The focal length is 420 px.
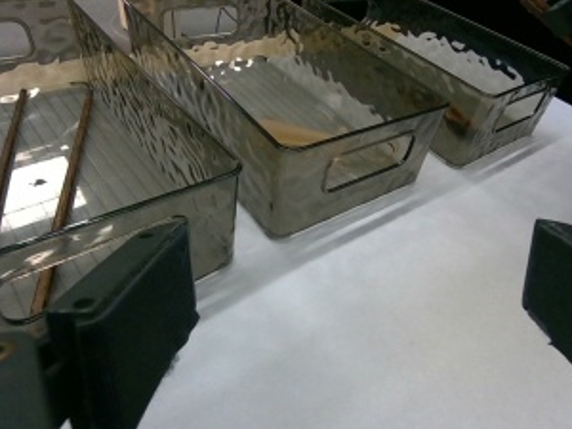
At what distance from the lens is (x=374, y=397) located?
0.21 meters

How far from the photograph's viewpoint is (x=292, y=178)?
0.815ft

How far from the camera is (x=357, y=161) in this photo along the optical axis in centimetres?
36.0

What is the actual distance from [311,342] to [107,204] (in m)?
0.17

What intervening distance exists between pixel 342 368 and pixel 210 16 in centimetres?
36.8

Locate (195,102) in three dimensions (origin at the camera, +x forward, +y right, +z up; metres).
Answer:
(0.313, -0.066, 0.083)

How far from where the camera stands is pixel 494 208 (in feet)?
1.10

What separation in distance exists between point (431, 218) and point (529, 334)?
0.359 feet

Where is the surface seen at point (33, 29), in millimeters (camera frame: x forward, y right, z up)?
(351, -201, 149)

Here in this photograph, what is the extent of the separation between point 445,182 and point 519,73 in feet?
0.60

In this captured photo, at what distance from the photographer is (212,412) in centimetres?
20.1

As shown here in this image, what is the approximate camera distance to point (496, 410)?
0.21 metres

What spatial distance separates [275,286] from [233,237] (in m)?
0.04

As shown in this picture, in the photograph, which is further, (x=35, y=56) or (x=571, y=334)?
(x=35, y=56)

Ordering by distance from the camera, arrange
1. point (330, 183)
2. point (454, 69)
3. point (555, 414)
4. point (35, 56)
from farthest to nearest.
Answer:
point (454, 69), point (35, 56), point (330, 183), point (555, 414)

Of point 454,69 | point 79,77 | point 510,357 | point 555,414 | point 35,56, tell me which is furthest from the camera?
point 454,69

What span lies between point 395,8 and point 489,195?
32.1 cm

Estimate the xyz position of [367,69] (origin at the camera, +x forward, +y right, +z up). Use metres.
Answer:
(0.359, 0.072, 0.128)

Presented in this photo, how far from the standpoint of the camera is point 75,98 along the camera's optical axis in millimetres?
381

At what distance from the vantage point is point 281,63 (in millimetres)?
466

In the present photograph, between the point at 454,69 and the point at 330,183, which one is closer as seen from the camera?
the point at 330,183

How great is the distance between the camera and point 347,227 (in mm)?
302

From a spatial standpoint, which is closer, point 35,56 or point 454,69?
point 35,56
